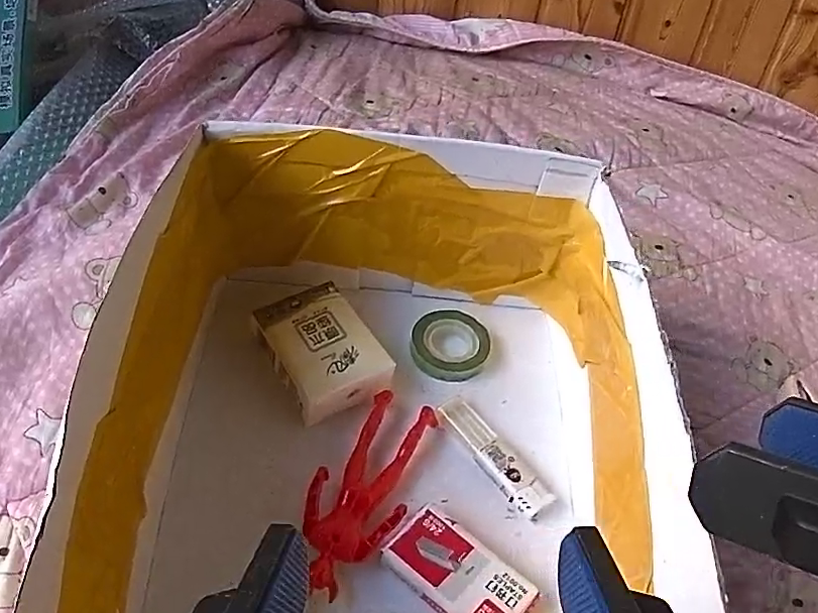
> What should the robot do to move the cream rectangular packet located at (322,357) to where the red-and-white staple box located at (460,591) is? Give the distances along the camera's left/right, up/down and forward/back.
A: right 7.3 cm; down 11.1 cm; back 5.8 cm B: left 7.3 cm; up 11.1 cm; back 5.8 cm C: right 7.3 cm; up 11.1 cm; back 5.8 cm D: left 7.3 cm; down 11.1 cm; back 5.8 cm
A
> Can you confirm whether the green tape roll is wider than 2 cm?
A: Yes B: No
A
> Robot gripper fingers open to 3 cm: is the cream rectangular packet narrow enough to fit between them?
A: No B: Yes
A
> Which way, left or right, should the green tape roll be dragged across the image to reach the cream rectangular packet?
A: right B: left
B
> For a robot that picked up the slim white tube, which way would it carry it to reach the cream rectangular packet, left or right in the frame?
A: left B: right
A
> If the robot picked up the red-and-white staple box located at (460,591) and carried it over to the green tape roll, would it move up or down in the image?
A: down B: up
B
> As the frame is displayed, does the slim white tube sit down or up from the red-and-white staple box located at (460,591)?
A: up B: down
A
